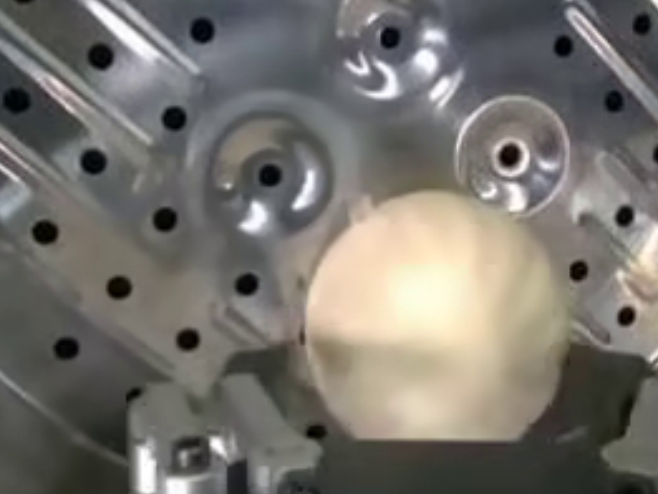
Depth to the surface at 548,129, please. I'd estimate 9.4 inches.
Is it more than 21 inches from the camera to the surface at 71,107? no
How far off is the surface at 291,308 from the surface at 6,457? About 3.3 inches.
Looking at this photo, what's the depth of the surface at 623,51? The camera is 9.3 inches from the surface at 623,51.
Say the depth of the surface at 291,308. About 9.8 inches from the camera.
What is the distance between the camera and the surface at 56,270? Around 8.9 inches.
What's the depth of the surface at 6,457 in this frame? About 9.0 inches from the camera.
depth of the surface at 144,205 Its depth is about 8.9 inches.
